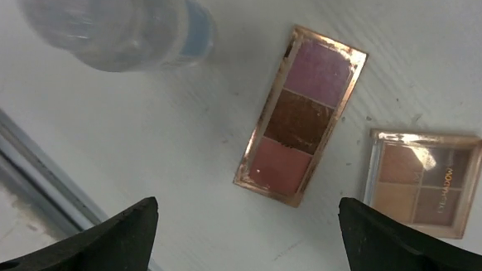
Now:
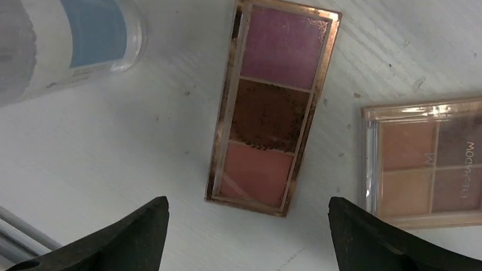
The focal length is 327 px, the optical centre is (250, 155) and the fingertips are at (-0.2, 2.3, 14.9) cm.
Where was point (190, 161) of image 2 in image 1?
[227, 148]
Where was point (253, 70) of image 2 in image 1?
[294, 85]
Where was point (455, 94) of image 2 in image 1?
[442, 130]
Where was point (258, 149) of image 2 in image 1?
[285, 147]
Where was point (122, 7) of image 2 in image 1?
[208, 18]
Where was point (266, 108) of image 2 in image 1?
[298, 115]
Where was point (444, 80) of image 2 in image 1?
[436, 118]
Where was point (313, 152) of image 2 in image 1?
[327, 157]
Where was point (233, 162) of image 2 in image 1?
[262, 155]
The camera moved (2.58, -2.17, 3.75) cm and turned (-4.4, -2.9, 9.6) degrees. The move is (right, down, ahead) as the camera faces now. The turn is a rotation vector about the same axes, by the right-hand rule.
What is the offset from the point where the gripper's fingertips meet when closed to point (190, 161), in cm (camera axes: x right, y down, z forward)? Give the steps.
Same point in image 1: (227, 148)
Lens distortion: small
Corrected for the turn = (227, 148) rotated by (4.4, 2.9, -9.6) degrees = (241, 126)
Disparity in x = 241 − 190 = 51 px
Pixels from centre = 241 − 250 = -9 px
Depth = (focal length × move right − pixels from centre × move ahead) / disparity = (327 × 2.58 − (-9) × 3.75) / 51 = (843.66 − (-33.75)) / 51 = 877.41 / 51 = 17.2 cm
Right of the camera = (x − centre x) × depth / focal length = (190 − 250) × 17.2 / 327 = -3.2 cm
Down from the camera = (y − centre y) × depth / focal length = (161 − 155) × 17.2 / 327 = 0.3 cm
Offset = (right, down, depth) − fingertips = (-3.2, 0.3, 17.2) − (-0.2, 2.3, 14.9) = (-3.0, -2.0, 2.3) cm
Would the fingertips close on that exact spot? no
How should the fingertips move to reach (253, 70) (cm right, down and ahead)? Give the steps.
Same point in image 1: (294, 85)
Lens distortion: small
Corrected for the turn = (294, 85) rotated by (4.4, 2.9, -9.6) degrees = (297, 50)
Disparity in x = 297 − 253 = 44 px
Pixels from centre = 297 − 250 = 47 px
Depth = (focal length × move right − pixels from centre × move ahead) / disparity = (327 × 2.58 − 47 × 3.75) / 44 = (843.66 − 176.25) / 44 = 667.41 / 44 = 15.2 cm
Right of the camera = (x − centre x) × depth / focal length = (253 − 250) × 15.2 / 327 = 0.1 cm
Down from the camera = (y − centre y) × depth / focal length = (70 − 155) × 15.2 / 327 = -4.0 cm
Offset = (right, down, depth) − fingertips = (0.1, -4.0, 15.2) − (-0.2, 2.3, 14.9) = (0.3, -6.3, 0.3) cm
Would the fingertips close on that exact spot? no
